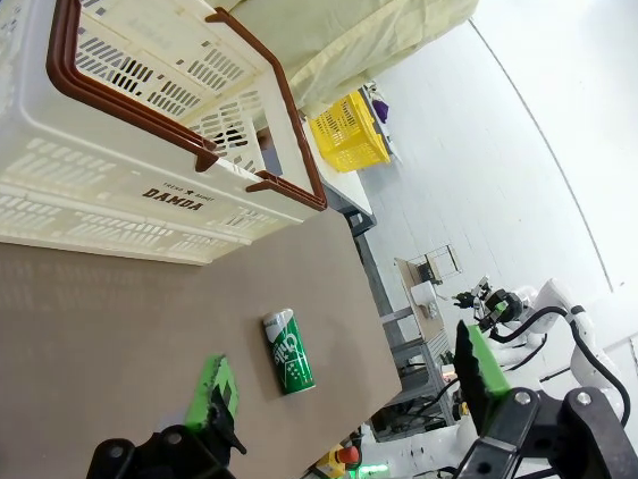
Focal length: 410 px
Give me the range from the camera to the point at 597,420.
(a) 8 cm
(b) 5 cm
a
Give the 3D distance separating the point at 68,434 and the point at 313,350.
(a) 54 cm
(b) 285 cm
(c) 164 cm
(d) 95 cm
a
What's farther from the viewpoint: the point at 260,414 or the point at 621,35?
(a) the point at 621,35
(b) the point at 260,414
a
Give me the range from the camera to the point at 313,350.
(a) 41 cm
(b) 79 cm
b
